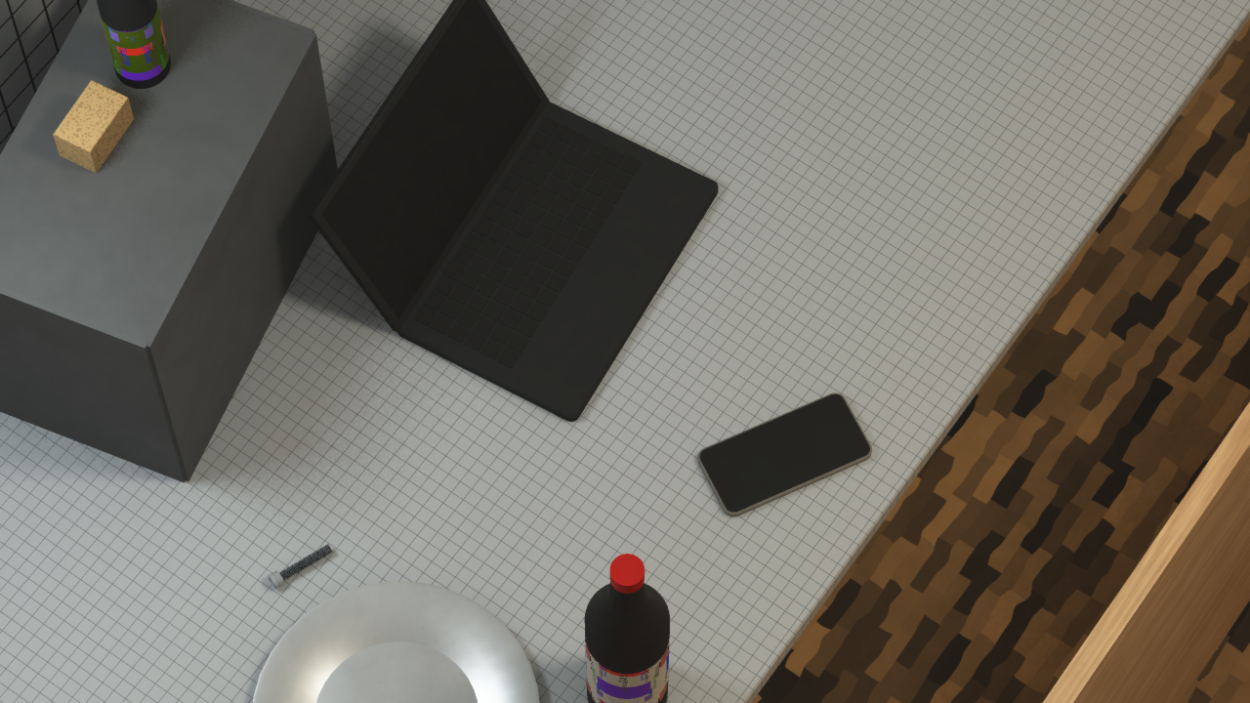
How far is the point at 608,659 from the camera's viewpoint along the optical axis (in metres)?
2.967

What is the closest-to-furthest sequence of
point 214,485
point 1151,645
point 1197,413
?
1. point 1151,645
2. point 214,485
3. point 1197,413

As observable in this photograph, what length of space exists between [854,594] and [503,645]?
793 millimetres

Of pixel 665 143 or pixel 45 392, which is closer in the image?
pixel 45 392

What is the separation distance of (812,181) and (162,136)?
2.264 feet

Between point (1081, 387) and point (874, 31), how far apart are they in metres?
0.684

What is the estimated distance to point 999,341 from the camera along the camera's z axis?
3.302m

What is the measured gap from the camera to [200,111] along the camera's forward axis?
3079 millimetres

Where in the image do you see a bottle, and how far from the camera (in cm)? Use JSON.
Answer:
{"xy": [627, 639], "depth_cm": 293.9}

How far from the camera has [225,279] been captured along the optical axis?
10.221ft

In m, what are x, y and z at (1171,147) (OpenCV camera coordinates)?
(0.670, -0.250, 4.102)

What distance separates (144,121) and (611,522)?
1.929 feet

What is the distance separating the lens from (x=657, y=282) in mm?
3318

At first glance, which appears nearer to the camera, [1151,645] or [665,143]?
[1151,645]

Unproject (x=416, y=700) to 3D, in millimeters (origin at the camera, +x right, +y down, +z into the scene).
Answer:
(-195, 327, 3132)

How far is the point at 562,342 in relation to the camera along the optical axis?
3.288 metres

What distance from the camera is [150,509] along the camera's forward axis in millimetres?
3223

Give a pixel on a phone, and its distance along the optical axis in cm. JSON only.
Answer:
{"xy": [784, 454], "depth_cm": 323.9}

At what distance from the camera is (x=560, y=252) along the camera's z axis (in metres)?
3.331
